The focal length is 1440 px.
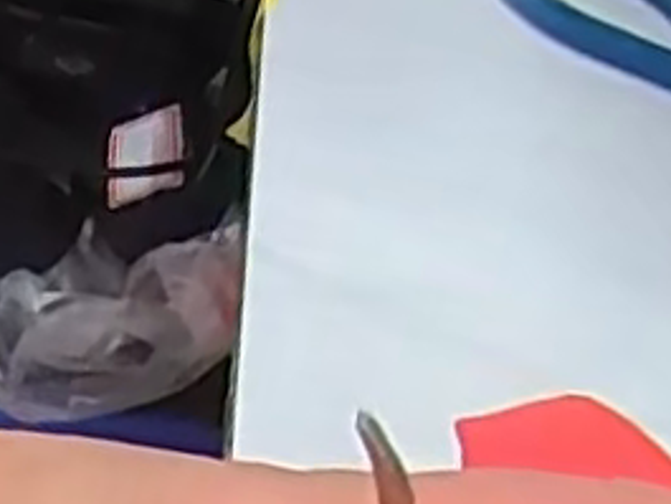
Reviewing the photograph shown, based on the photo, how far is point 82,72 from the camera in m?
0.691

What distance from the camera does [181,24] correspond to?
69.7 cm

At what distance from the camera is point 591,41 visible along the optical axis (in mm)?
457

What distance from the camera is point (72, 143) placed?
0.645 metres

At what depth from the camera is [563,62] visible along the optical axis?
1.524 ft
